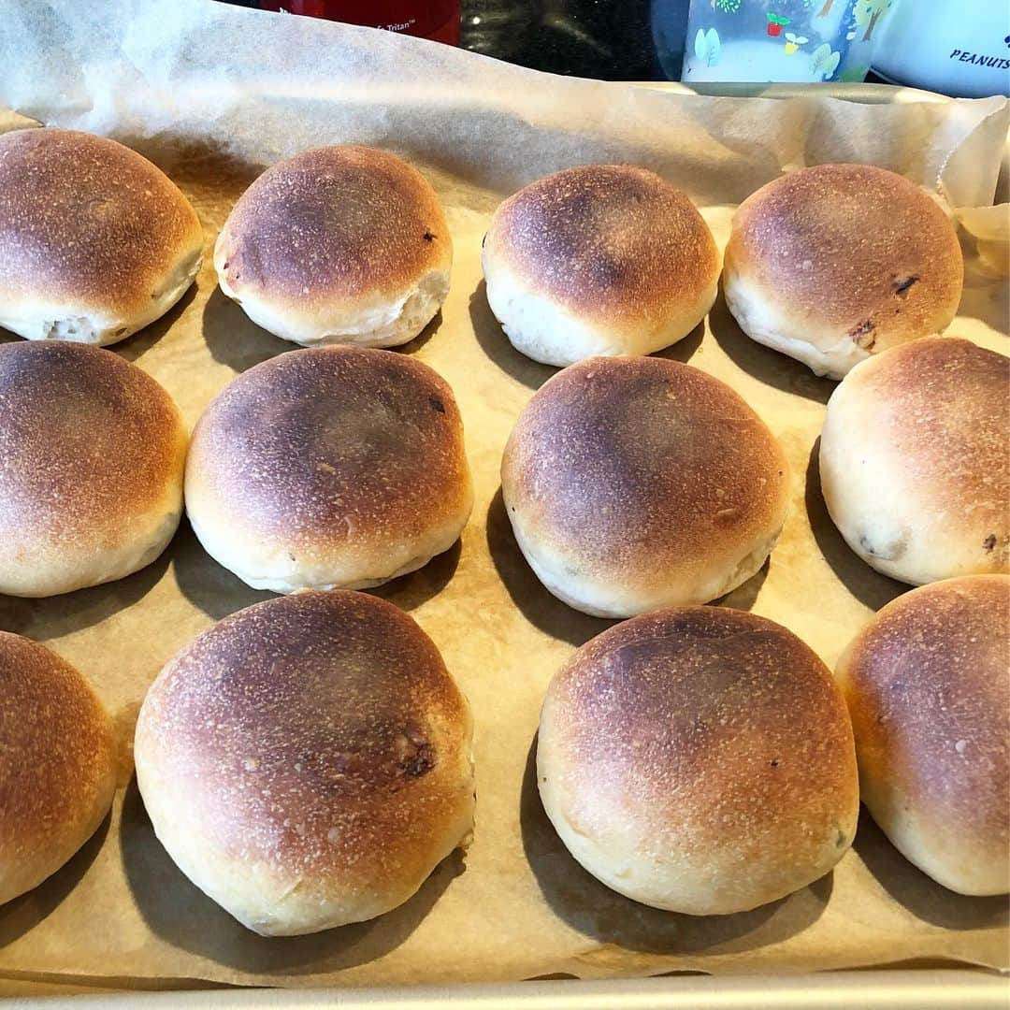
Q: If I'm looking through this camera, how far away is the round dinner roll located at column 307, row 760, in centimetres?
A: 31.1 cm.
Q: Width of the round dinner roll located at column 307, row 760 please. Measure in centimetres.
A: 8.2 cm.
